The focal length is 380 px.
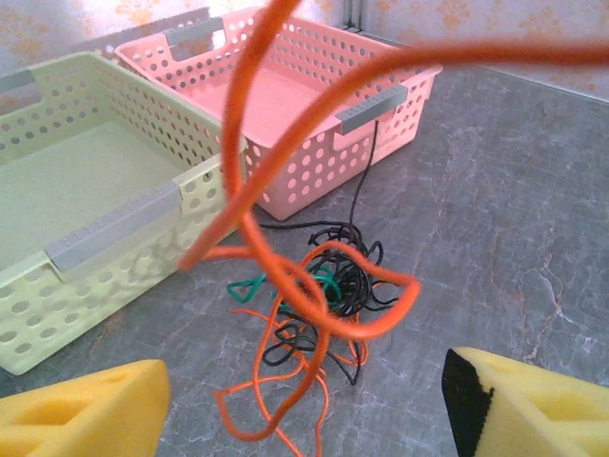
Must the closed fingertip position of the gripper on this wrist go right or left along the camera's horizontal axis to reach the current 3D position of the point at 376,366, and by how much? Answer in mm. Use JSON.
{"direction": "right", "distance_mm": 47}

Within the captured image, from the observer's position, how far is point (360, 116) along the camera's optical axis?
29.3 centimetres

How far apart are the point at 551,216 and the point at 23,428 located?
14.50 inches

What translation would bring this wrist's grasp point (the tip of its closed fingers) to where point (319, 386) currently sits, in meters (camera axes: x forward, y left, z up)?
(0.132, -0.011, -0.060)

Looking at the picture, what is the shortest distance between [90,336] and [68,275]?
6.2cm

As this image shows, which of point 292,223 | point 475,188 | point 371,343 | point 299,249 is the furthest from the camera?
point 475,188

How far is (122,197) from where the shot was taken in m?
0.35

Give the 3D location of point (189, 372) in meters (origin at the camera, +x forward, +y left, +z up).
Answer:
(0.235, 0.069, -0.090)

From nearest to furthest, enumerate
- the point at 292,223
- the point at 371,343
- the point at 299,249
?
the point at 371,343, the point at 299,249, the point at 292,223

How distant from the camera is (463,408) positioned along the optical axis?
8.3 cm

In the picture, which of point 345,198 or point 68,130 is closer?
point 345,198

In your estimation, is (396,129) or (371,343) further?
(396,129)

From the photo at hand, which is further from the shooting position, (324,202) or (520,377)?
(324,202)

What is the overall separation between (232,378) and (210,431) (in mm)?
32

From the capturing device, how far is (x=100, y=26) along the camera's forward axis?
0.47 meters

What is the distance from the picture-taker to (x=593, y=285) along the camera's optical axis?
267 mm

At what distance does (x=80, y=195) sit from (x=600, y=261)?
451 mm

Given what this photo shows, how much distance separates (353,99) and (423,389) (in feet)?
1.11

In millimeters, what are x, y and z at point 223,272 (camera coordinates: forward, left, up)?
(291, 59, -34)

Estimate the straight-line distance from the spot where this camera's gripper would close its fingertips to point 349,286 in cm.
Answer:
15.8

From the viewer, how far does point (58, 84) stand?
408 millimetres

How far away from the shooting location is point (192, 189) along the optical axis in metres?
0.25

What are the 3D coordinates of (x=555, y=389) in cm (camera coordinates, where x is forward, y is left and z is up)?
(7.0, -4.8, -3.0)

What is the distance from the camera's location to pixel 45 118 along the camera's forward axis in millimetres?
413

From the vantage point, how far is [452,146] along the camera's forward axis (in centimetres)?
39.8

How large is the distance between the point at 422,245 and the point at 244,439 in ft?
0.63

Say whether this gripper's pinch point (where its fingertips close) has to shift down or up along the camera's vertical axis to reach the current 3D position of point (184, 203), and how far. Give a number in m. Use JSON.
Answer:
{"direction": "up", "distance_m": 0.052}
